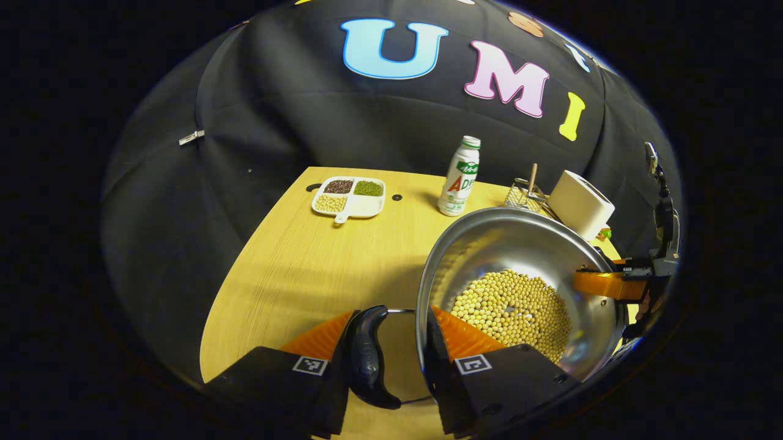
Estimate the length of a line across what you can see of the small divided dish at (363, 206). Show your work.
Real size ≈ 15.9 cm
Opposite edges: (312, 199), (384, 199)
Apparent size = 384 - 312 = 72 px
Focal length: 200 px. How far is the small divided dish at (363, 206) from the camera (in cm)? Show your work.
Distance from the camera = focal length · real size / apparent size = 200 · 15.9 / 72 = 44.2 cm
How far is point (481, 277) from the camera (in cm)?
20.4
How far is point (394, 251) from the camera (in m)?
0.339
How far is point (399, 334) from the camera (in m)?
0.216
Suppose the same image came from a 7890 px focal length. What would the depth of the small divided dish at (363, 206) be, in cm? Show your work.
Distance from the camera = focal length · real size / apparent size = 7890 · 15.9 / 72 = 1742.4 cm
